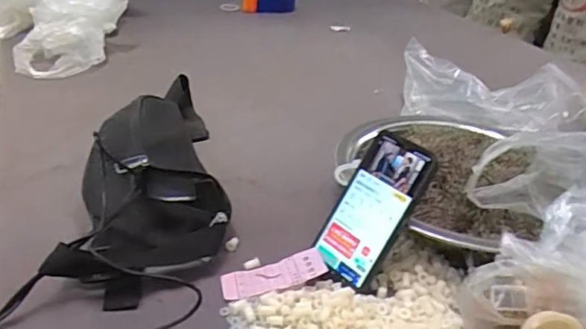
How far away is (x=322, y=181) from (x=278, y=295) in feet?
0.794

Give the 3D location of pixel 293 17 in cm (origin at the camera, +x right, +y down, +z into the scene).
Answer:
(0.1, -41.6, 156.5)

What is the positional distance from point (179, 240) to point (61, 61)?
62.0 cm

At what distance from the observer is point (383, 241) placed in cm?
54.3

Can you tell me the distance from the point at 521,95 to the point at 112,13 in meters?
0.777

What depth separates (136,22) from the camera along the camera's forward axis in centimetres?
138.5

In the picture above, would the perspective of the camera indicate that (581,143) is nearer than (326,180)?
Yes

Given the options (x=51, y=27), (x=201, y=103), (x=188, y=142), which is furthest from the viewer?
(x=51, y=27)

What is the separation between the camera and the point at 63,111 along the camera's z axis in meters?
0.978

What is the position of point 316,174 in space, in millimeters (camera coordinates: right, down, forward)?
(32, 14, 746)

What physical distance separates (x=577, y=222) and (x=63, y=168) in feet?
1.991

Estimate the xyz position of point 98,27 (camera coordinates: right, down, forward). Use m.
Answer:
(-0.367, -0.259, 1.043)

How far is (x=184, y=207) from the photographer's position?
0.588 metres

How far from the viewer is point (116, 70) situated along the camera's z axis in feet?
3.505

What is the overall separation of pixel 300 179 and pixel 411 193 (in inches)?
9.35

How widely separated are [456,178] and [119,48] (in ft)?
2.673

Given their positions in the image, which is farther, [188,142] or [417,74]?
[417,74]

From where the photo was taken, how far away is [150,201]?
58.5cm

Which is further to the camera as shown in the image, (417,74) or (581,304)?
(417,74)

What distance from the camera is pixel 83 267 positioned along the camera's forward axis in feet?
1.680

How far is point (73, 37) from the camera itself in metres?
1.018

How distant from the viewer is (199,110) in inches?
36.97

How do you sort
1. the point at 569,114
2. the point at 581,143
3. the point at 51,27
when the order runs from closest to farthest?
the point at 581,143 < the point at 569,114 < the point at 51,27
